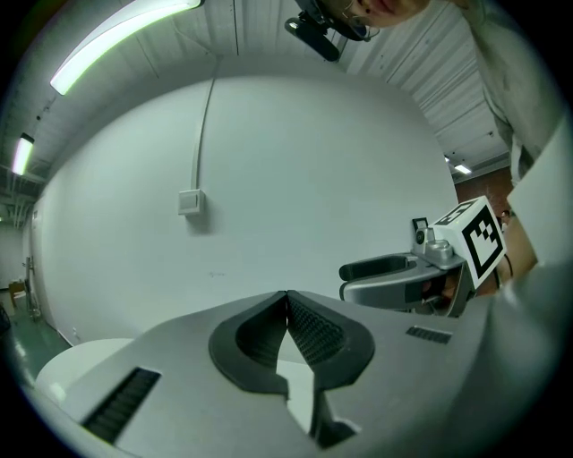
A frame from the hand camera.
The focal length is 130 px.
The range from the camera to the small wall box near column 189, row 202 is 414 millimeters.
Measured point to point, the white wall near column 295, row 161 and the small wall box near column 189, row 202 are 437 millimeters apart.
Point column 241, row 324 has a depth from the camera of 57 millimeters.
